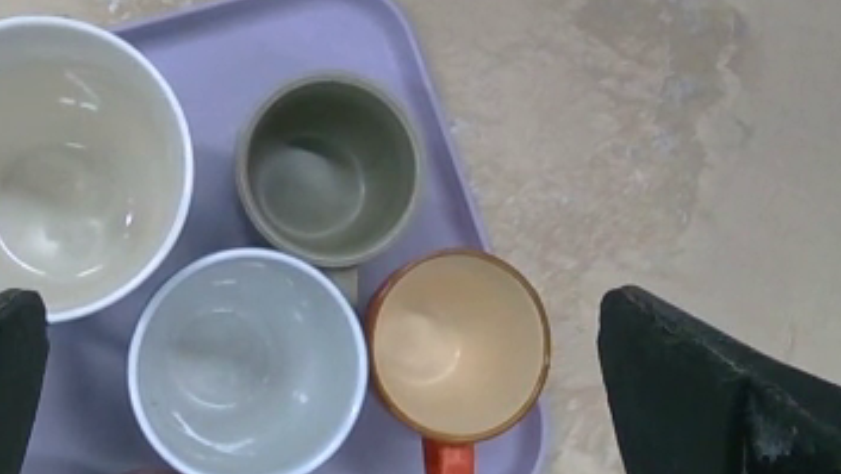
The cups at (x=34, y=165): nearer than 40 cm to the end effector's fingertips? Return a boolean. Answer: true
